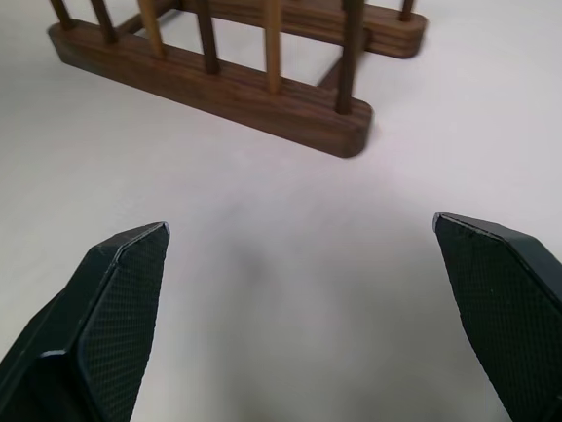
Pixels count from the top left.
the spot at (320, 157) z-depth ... 18 centimeters.
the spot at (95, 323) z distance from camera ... 6 centimeters.
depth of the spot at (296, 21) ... 24 centimeters.
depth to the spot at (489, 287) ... 8 centimeters.
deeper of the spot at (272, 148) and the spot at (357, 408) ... The spot at (272, 148).
